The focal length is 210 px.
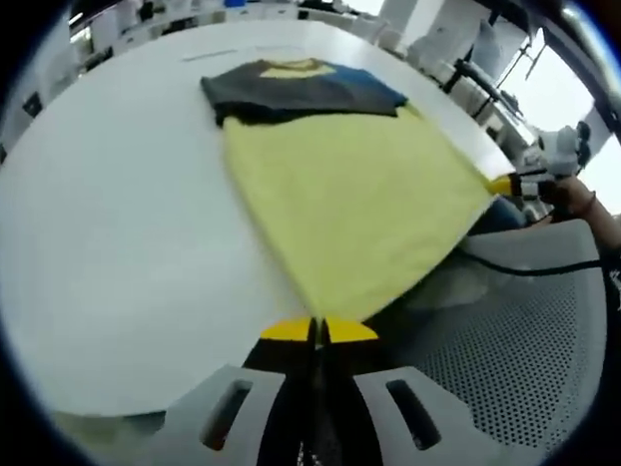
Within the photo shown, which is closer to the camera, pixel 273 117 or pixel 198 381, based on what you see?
pixel 198 381

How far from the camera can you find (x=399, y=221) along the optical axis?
0.591 feet

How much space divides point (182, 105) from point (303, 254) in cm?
26.7

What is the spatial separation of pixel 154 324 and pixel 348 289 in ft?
0.48

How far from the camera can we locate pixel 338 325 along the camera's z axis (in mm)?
100

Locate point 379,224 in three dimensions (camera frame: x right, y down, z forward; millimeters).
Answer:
(59, -8, 174)

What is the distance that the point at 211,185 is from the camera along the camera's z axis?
0.17 meters

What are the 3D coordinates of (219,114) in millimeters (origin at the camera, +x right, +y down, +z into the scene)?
(-107, -136, 200)

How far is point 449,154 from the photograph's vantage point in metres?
0.28

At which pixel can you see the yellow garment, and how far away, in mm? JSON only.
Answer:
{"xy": [353, 199], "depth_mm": 182}

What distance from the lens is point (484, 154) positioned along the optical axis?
34.3 centimetres

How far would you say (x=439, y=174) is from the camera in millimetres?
236

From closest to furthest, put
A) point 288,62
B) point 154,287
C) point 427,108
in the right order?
point 154,287, point 288,62, point 427,108

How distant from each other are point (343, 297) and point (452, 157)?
303 mm

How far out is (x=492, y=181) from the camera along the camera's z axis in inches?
9.75

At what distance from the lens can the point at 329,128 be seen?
22.5 cm

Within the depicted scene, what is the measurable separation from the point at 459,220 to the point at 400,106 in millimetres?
244

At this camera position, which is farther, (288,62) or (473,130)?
(473,130)
